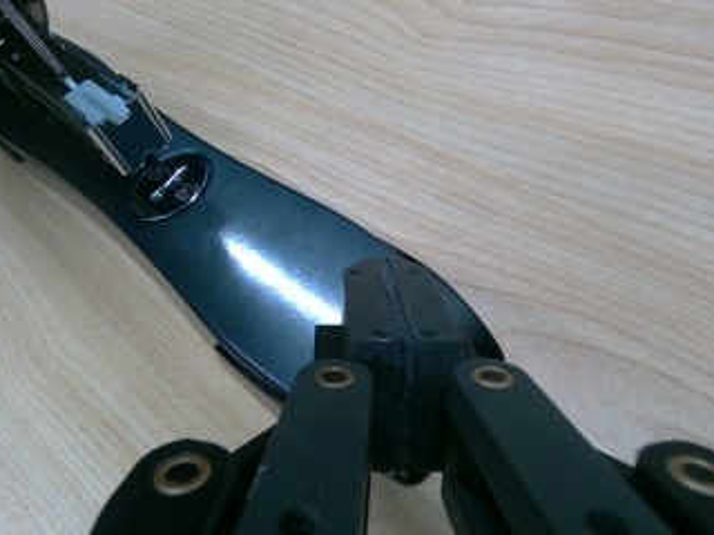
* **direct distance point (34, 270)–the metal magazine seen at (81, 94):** 6.5 cm
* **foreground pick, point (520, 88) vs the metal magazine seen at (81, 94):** the metal magazine seen at (81, 94)
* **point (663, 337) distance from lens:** 11.8 cm
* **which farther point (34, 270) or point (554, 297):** point (34, 270)
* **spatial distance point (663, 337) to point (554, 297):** 2.6 cm
